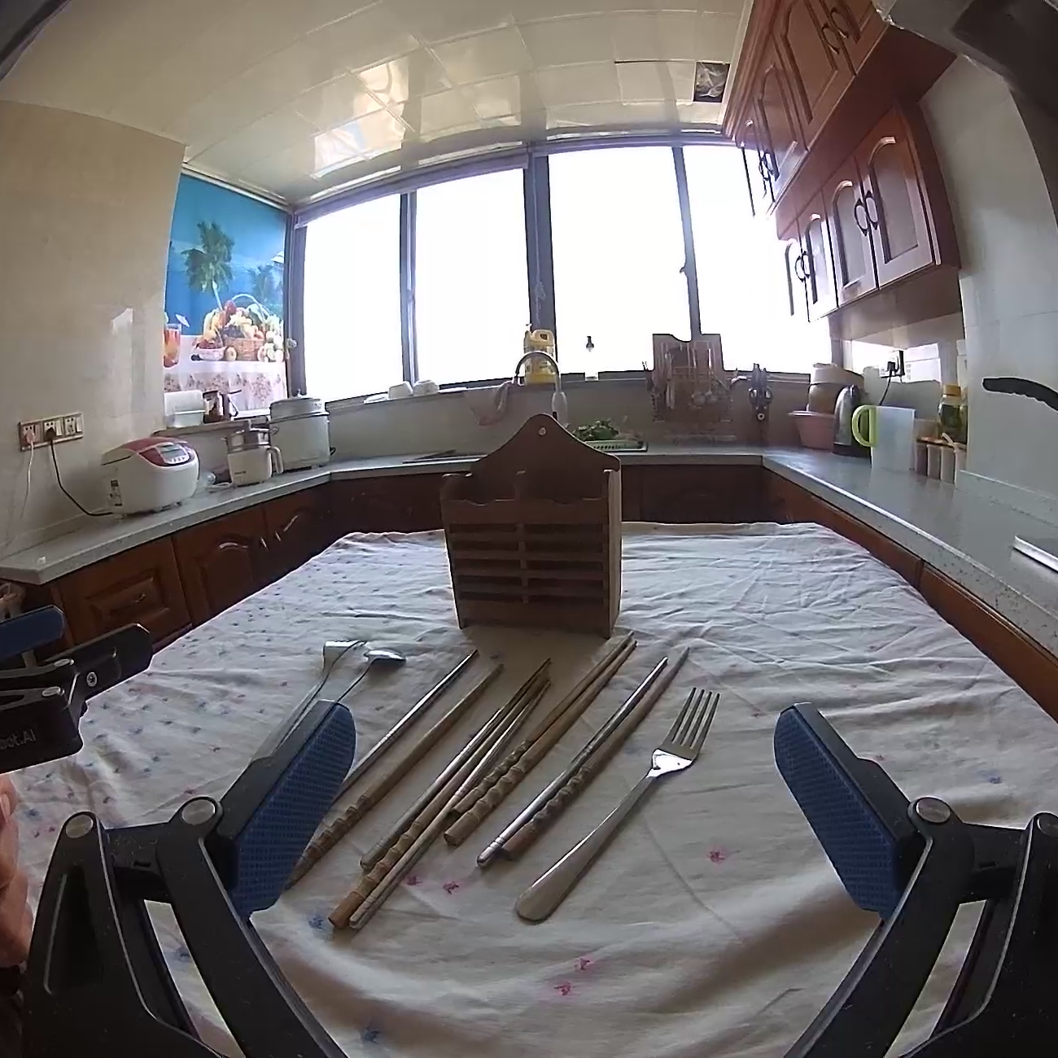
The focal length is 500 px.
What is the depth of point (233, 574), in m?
1.167
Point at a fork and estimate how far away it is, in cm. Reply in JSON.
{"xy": [690, 729], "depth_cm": 28.5}
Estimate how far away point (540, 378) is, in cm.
191.5
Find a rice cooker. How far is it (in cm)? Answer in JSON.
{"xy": [147, 472], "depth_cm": 100.7}
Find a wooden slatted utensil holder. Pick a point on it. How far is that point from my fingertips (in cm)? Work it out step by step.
Where the fingertips would meet: pixel (567, 696), depth ≈ 12.9 cm
Wooden slatted utensil holder: pixel (532, 523), depth ≈ 40.6 cm
Forward = object depth - fingertip depth = 40.6 - 12.9 = 27.7 cm
Right of the fingertips ≈ -2.6 cm
Down from the fingertips ≈ -6.5 cm
Total distance = √(forward² + right² + down²) = √(27.7² + (-2.6)² + (-6.5)²) = 28.6 cm
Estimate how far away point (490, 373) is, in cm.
216.6
